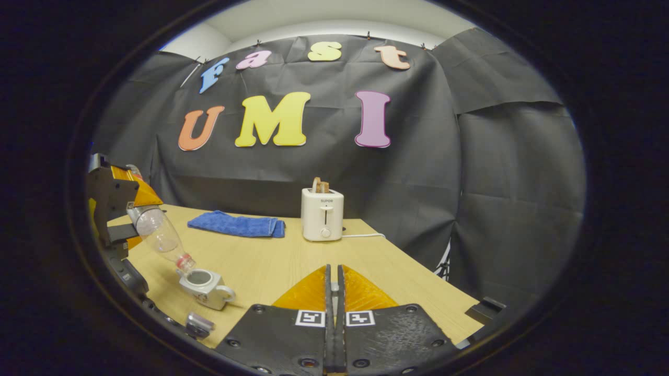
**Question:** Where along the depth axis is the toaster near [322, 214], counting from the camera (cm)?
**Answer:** 49.0 cm.

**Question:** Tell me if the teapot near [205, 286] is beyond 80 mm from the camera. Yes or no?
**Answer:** Yes.

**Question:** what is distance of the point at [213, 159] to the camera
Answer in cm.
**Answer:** 63.5 cm.

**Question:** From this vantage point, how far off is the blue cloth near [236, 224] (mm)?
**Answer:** 520 mm.

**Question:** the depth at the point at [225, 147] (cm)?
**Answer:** 63.5 cm.

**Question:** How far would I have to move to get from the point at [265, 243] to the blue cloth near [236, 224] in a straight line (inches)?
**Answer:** 6.2 in.

